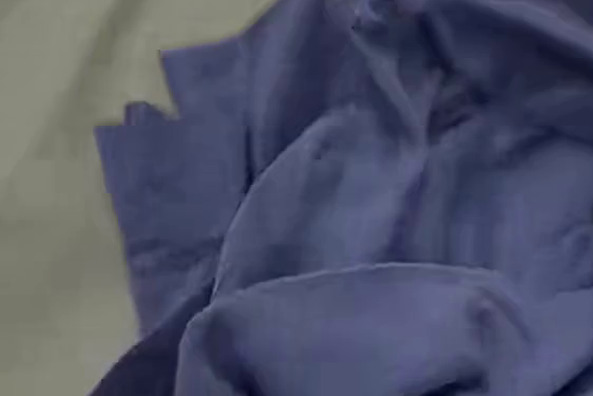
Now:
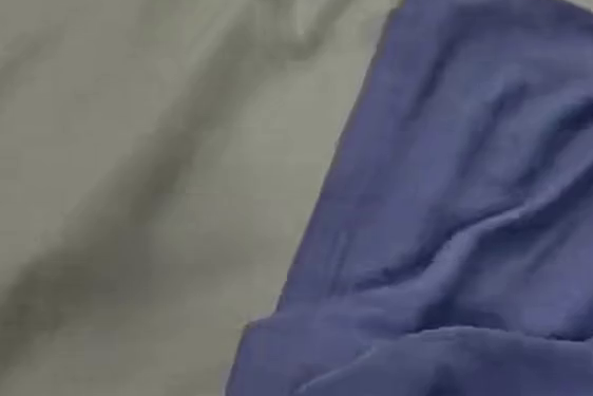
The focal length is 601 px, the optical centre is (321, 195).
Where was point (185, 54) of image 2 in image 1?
[78, 56]
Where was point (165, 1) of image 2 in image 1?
[58, 3]
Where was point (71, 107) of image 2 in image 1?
out of view
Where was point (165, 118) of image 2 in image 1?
[60, 126]
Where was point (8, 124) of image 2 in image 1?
out of view
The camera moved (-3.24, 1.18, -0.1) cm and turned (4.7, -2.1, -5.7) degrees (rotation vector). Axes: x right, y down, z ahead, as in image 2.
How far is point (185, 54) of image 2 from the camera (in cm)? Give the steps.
Match in image 1: (78, 56)
Lens distortion: too large to triangulate
Estimated depth ≈ 25.9 cm
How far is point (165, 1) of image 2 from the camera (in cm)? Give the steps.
Match in image 1: (58, 3)
Lens distortion: too large to triangulate
Estimated depth ≈ 27.6 cm
